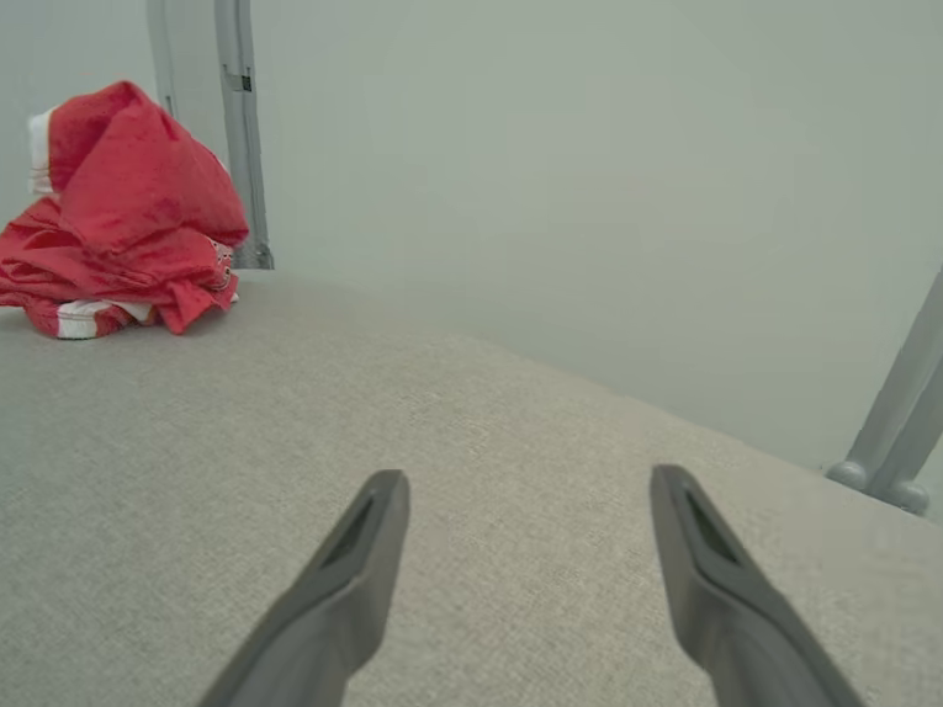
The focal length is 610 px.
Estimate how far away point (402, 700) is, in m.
0.217
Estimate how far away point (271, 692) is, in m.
0.066
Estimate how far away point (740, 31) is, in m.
0.578
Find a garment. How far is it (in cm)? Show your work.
Position in the image: (112, 218)
Edge pixels: (84, 338), (170, 114)
Size in the image = √((170 - 84)² + (338 - 114)²) = 240 px
True size ≈ 16.5 cm
Depth = focal length · true size / size in the image = 610 · 16.5 / 240 = 41.9 cm
